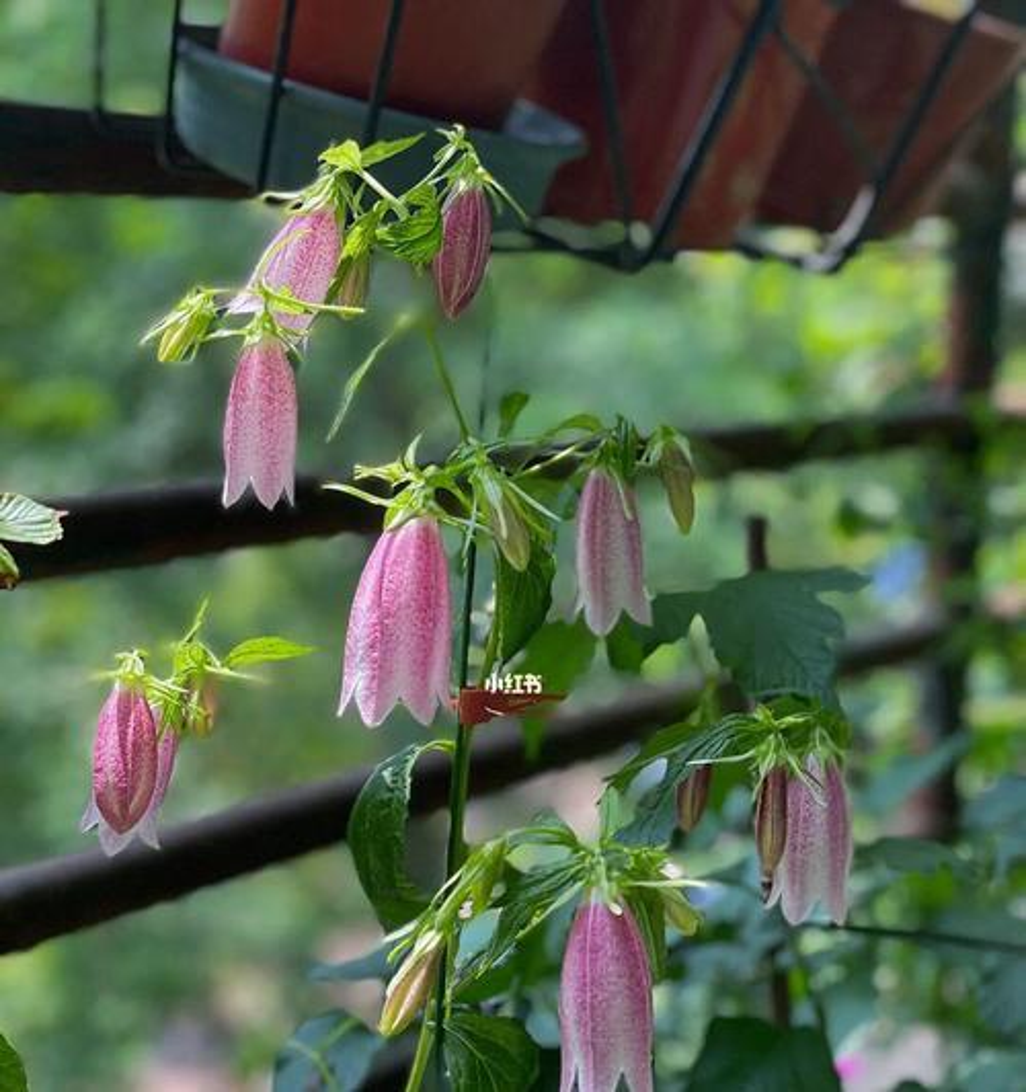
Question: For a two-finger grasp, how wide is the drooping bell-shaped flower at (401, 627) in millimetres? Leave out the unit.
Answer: 25

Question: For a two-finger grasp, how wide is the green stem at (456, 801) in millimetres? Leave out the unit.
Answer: 3

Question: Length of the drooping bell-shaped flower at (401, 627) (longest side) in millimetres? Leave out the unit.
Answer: 52

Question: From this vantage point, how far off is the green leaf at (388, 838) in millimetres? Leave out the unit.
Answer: 686

